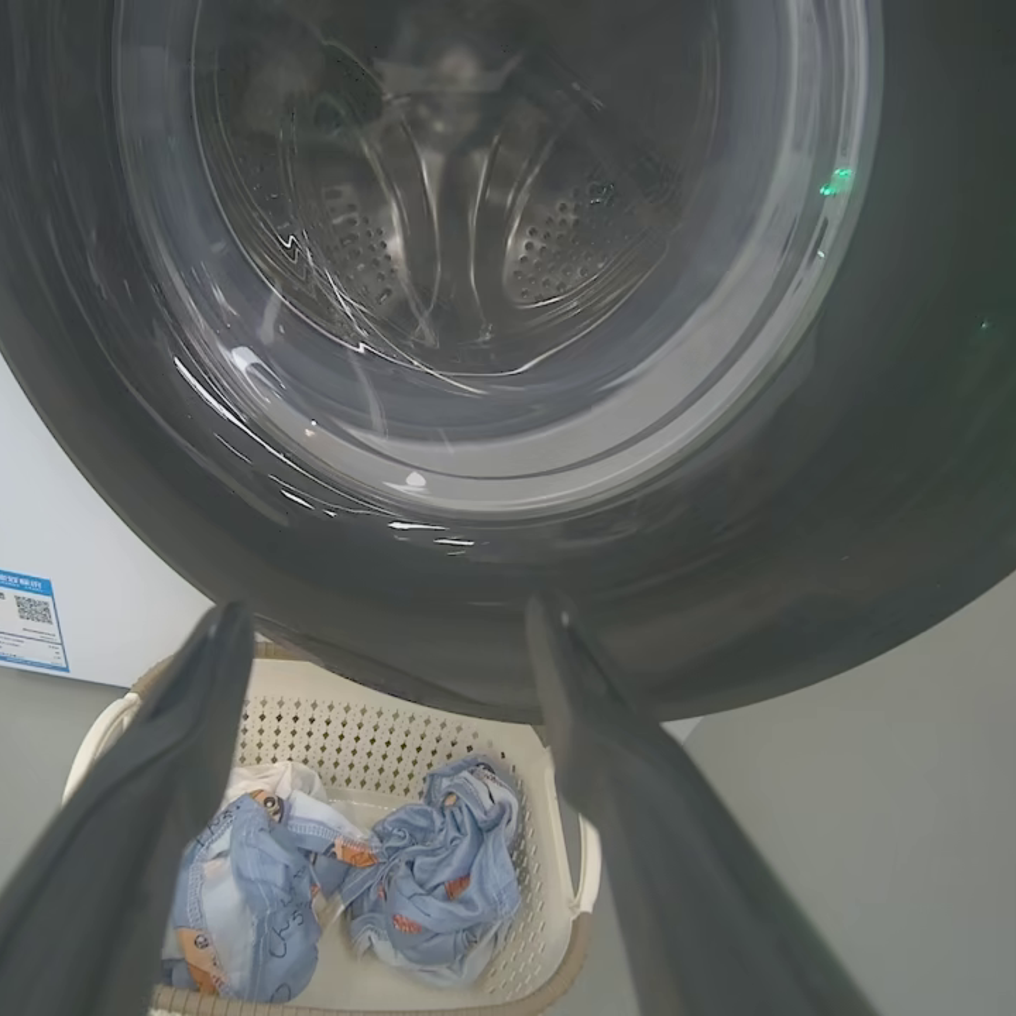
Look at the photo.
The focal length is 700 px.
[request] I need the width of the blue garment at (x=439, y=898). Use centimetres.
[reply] I'd say 10.9 cm.
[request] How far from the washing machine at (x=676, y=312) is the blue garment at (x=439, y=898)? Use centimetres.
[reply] The distance is about 36.5 cm.
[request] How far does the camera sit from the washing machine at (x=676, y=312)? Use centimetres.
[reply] That's 36.7 cm.
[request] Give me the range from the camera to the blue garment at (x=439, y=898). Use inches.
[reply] It's about 16.5 in away.
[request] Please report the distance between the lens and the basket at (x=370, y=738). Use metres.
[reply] Looks like 0.535 m.
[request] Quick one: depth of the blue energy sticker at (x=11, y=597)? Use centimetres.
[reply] Somewhere near 50.6 cm.
